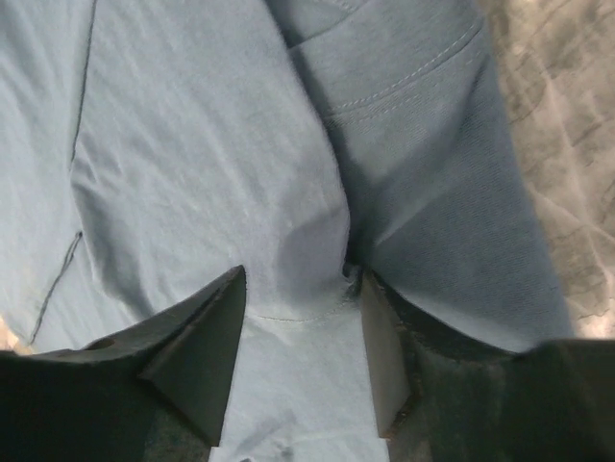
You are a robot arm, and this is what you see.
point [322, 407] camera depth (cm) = 20.9
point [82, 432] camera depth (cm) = 5.1
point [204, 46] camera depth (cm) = 15.1
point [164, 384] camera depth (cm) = 6.9
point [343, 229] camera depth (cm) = 14.5
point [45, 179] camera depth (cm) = 27.7
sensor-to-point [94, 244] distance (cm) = 25.7
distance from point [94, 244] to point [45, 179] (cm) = 7.1
